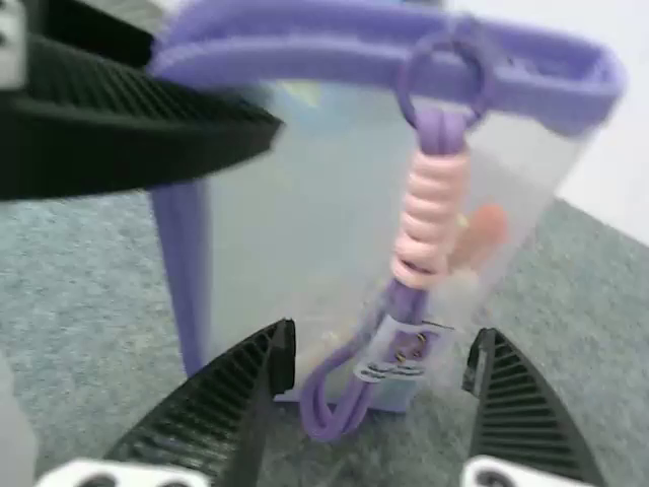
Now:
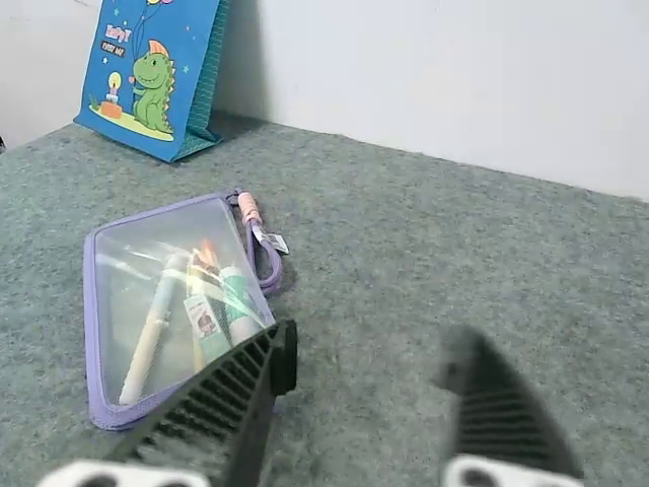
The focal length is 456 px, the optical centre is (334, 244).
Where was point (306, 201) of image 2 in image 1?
hidden
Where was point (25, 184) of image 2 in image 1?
hidden
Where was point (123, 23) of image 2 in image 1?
out of view
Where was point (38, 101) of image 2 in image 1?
hidden
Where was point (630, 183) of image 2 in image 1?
out of view
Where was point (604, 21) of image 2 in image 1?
out of view
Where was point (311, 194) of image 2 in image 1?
hidden
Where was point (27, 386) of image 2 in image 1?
[135, 291]
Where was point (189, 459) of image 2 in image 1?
on the gripper
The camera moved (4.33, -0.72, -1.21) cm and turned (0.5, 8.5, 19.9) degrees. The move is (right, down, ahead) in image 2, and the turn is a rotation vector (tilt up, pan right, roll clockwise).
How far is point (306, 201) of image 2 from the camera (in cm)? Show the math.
Same point in image 1: hidden, so can't triangulate
Depth by eye ≈ 46.2 cm
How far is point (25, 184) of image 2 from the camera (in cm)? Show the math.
Same point in image 1: hidden, so can't triangulate
Depth by eye ≈ 51.7 cm
